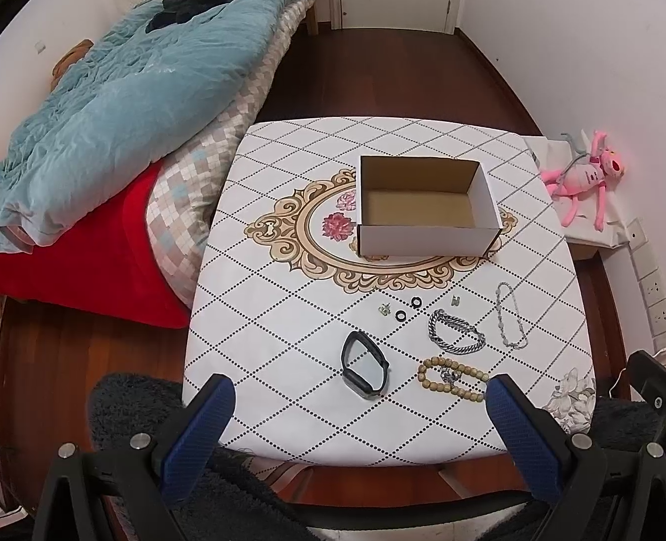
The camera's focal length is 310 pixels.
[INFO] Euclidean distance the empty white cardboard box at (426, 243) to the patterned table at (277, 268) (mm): 197
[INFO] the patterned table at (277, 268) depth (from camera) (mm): 404
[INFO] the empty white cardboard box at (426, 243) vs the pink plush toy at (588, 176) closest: empty white cardboard box
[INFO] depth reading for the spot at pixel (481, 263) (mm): 385
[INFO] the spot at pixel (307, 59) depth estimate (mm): 1519
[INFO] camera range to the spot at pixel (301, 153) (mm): 500
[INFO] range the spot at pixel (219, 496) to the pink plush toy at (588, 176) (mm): 1117
